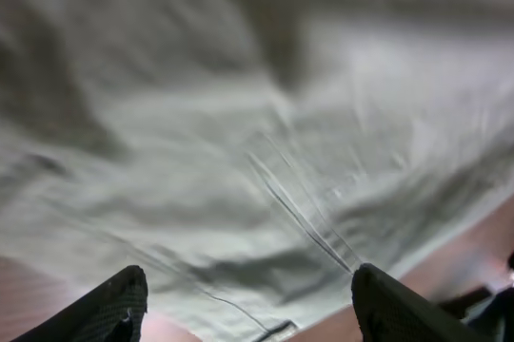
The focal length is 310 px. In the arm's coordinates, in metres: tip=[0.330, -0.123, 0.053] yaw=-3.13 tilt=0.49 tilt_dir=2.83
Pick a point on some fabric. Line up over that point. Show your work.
Fabric: pixel (228, 142)
Spot straight below the gripper: (185, 171)
Gap right in the image ≈ 0.022 m
Gap up in the image ≈ 0.011 m
Image right, in the arm's axes = (cos(yaw), sin(yaw)) = (cos(-3.13), sin(-3.13)) = (-1.000, -0.012)
Image up, in the arm's axes = (-sin(yaw), cos(yaw)) = (0.012, -1.000)
Move = gap right · image right + gap up · image up = 0.022 · (-1.000, -0.012) + 0.011 · (0.012, -1.000) = (-0.022, -0.011) m
Target = tip + move = (0.330, -0.123) + (-0.022, -0.011) = (0.308, -0.134) m
Distance to move = √((-0.022)² + (-0.011)²) = 0.025 m
Already lined up (within 0.02 m)? 0.025 ≥ 0.02, so no
